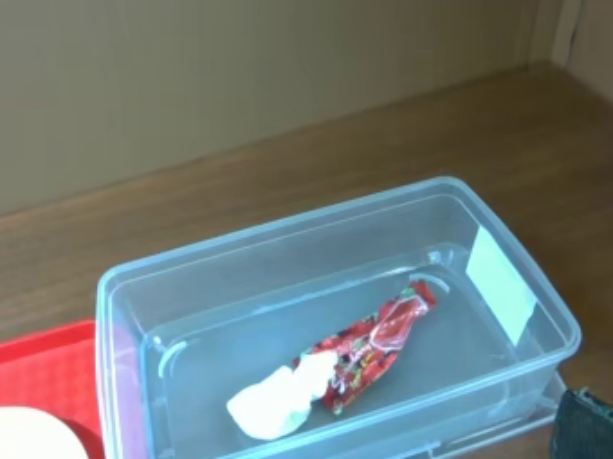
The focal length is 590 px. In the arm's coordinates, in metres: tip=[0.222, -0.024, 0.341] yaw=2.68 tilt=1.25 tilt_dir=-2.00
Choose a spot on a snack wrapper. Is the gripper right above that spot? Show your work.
Snack wrapper: at (375, 337)
Where the gripper would land: below the image
Gap right in the image ≈ 0.047 m
Gap up in the image ≈ 0.232 m
Image right, in the arm's axes = (cos(yaw), sin(yaw)) = (cos(2.68), sin(2.68)) = (-0.895, 0.445)
Image up, in the arm's axes = (-sin(yaw), cos(yaw)) = (-0.445, -0.895)
Move = gap right · image right + gap up · image up = 0.047 · (-0.895, 0.445) + 0.232 · (-0.445, -0.895) = (-0.145, -0.187) m
Goal = tip + move = (0.222, -0.024) + (-0.145, -0.187) = (0.077, -0.211) m
Length of the move = √((-0.145)² + (-0.187)²) = 0.237 m
Lined up (within 0.02 m)? 0.237 ≥ 0.02, so no
